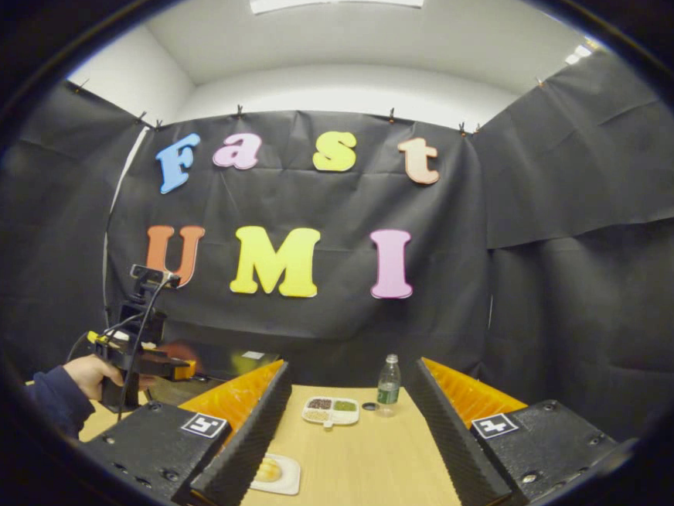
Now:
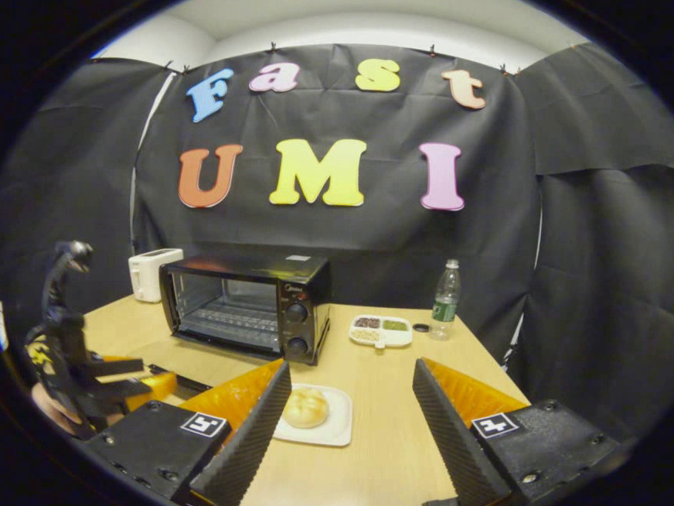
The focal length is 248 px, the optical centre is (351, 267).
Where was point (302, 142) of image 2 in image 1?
[260, 230]
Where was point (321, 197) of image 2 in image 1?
[277, 288]
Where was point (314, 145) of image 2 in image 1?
[271, 233]
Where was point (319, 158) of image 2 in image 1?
[275, 249]
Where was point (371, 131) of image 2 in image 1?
[325, 218]
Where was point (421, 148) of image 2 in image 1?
[372, 236]
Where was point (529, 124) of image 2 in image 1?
[483, 193]
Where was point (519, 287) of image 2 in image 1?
[472, 356]
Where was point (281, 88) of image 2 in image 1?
[242, 165]
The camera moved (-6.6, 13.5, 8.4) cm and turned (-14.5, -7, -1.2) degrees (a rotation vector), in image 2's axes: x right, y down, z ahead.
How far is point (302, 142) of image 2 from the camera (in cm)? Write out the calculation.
Match in image 1: (260, 230)
Lens distortion: too large to triangulate
Depth by eye ≈ 85.9 cm
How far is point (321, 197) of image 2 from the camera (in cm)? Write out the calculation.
Match in image 1: (277, 288)
Lens distortion: too large to triangulate
Depth by eye ≈ 89.2 cm
